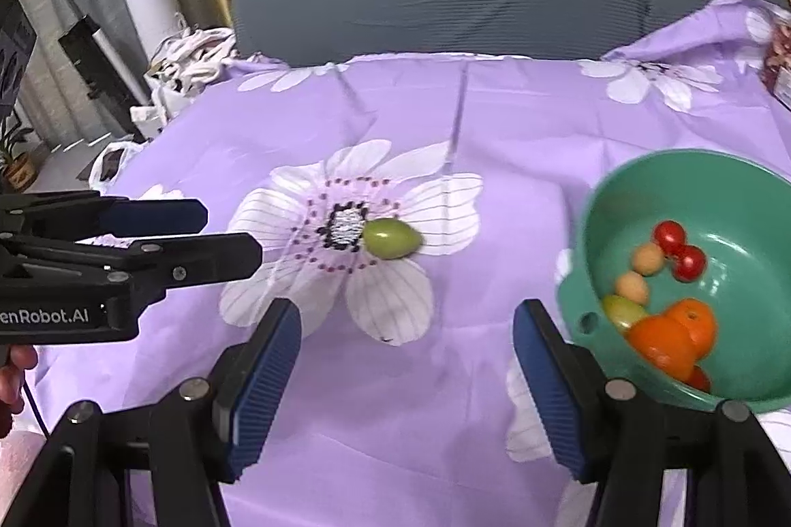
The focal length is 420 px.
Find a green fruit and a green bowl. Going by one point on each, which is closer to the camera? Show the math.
Green fruit: at (388, 239), depth ~ 32.7 cm
Green bowl: at (744, 202), depth ~ 24.9 cm
Comparison: 24.9 < 32.7
Closer to the camera: green bowl
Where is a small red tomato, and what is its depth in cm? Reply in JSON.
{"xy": [691, 261], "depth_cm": 25.3}
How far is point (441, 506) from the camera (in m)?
0.170
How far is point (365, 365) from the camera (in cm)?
26.6
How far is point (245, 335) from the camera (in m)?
0.288
